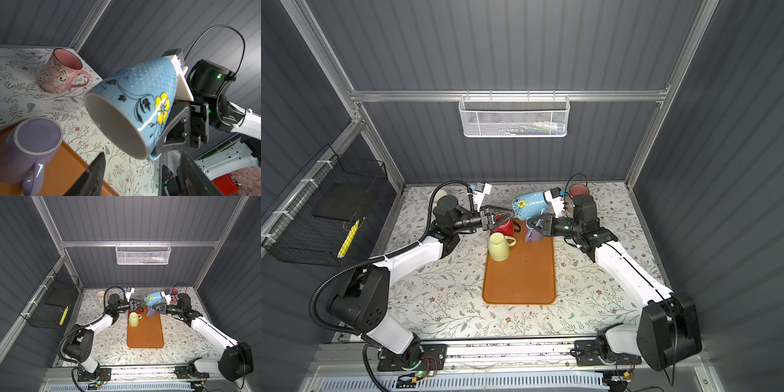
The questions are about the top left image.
Query: How much up-down offset separates the yellow flower near x=162, y=107 from the TCP's approach line in the tool frame (cm)? Answer in JSON. Count up as positive.
Result: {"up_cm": 2.6}
Query: Relative to where the hand is now, is the yellow flower near x=162, y=107 left or right? Answer in JSON.
Result: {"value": "right"}
Query: How far must the arm move sideways so the gripper is aligned with the purple mug near x=27, y=145 (cm)? Answer in JSON. Count left as positive.
Result: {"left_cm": 18.9}
Query: What is the Euclidean distance from the gripper fingertips to the pink mug near x=61, y=72 (cm)? Answer in JSON.
Result: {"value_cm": 37.2}
